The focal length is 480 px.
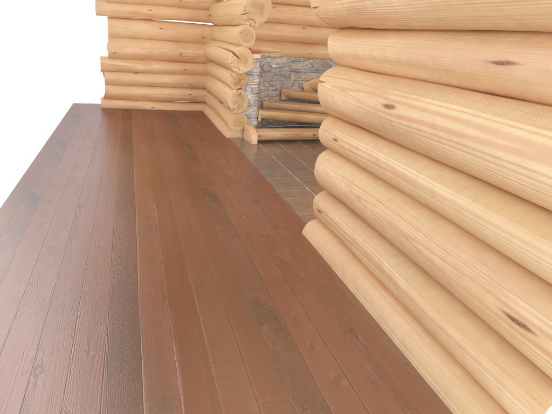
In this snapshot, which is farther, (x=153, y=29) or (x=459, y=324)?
(x=153, y=29)

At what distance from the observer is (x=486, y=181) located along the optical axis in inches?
102

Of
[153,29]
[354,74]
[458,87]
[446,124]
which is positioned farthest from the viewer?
[153,29]

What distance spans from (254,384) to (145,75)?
9.68m

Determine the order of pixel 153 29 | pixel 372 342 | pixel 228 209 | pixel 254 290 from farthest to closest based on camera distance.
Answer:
pixel 153 29, pixel 228 209, pixel 254 290, pixel 372 342

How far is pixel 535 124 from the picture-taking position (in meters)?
2.14

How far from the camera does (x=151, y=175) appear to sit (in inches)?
249

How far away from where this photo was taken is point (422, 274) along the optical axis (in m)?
3.12

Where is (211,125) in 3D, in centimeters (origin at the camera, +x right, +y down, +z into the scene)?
(-134, -169, 992)

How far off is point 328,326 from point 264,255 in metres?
1.16

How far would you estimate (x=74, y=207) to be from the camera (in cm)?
505

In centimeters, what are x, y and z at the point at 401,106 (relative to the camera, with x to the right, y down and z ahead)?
(81, -65, 309)

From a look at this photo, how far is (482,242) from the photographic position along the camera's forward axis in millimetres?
2591

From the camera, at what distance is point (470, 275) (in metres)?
2.50

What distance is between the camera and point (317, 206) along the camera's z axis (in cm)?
462

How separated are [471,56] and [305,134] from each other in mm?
6328

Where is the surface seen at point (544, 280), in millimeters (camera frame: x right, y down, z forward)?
(1244, 338, 2213)

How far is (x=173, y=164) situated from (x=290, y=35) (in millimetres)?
4359

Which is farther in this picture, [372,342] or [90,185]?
[90,185]

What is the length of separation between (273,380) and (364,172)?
1822 mm

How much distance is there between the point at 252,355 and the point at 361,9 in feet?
8.53

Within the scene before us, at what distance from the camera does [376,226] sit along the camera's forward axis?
3.46m

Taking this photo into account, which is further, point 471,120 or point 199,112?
point 199,112
